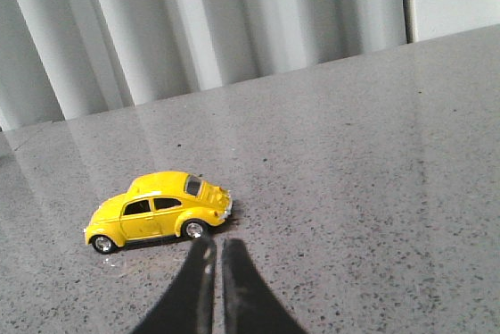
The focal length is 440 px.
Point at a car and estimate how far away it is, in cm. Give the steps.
Position in the image: (164, 204)
Edge pixels: (90, 220), (230, 195)
Size in pixels = sqrt((230 - 90)**2 + (220 - 195)**2) = 142 px
Actual size ~ 10.2 cm
Distance = focal length * actual size / size in pixels = 440 * 10.2 / 142 = 31.6 cm
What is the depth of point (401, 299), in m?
0.210
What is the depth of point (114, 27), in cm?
64.3
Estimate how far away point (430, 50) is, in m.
0.549
